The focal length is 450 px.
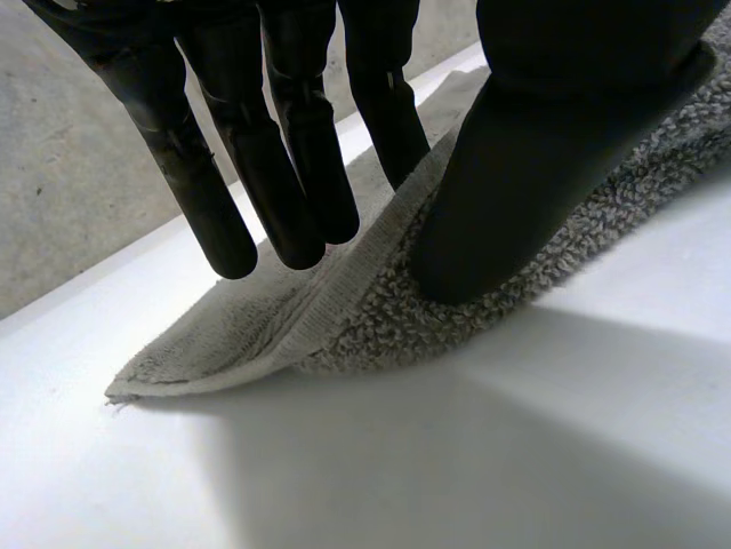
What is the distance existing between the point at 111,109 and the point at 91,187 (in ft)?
0.309

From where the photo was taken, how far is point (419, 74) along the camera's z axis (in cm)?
74.5

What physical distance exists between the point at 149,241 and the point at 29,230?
4.99 inches

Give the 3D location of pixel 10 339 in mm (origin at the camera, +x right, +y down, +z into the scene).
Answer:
(-338, 58, 422)

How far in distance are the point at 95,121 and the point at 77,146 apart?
36 millimetres

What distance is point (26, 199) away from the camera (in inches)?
19.43

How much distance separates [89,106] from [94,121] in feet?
0.054

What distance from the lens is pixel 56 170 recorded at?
1.651 feet

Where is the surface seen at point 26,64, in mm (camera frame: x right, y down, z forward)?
(-363, -228, 476)

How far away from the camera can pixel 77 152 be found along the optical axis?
51.1cm

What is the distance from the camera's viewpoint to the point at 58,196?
1.668 feet

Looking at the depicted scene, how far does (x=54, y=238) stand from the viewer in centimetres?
51.2

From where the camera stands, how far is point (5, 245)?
1.605 feet

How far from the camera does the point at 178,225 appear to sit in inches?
20.83

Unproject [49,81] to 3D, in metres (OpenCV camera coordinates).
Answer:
(-0.348, -0.216, 0.488)

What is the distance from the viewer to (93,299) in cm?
42.4

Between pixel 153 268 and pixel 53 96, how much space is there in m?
0.247
